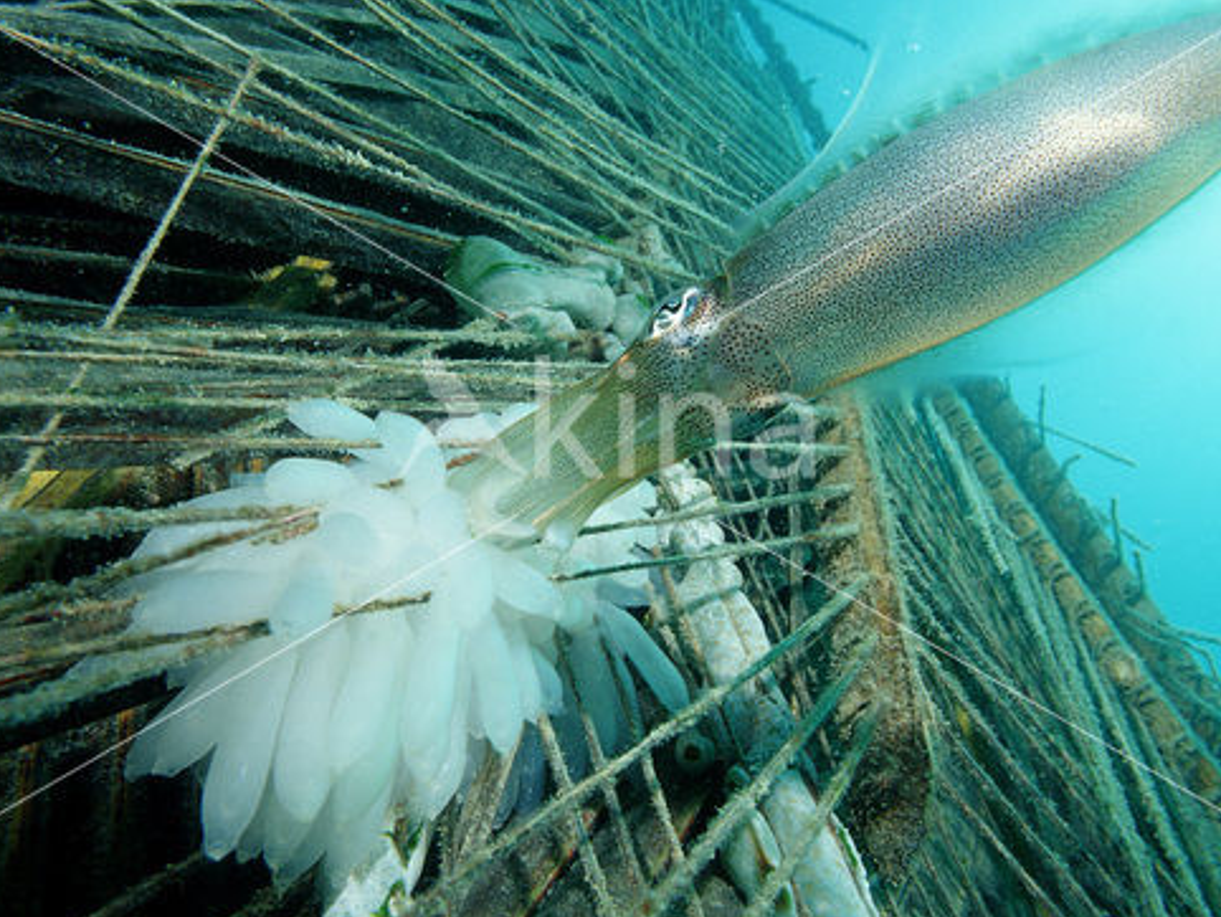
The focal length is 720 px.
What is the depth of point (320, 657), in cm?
28.7
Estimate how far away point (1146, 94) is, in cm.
22.8
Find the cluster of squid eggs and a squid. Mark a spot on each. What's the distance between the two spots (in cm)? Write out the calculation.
Cluster of squid eggs: pixel (381, 649), depth: about 29.2 cm
Squid: pixel (915, 246), depth: about 23.1 cm
Difference across the image: about 24.2 cm
Depth difference = 29.2 - 23.1 = 6.1 cm
Total distance = sqrt(difference across the image^2 + depth difference^2) = sqrt(24.2^2 + 6.1^2) = 25.0 cm
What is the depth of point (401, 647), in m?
0.30
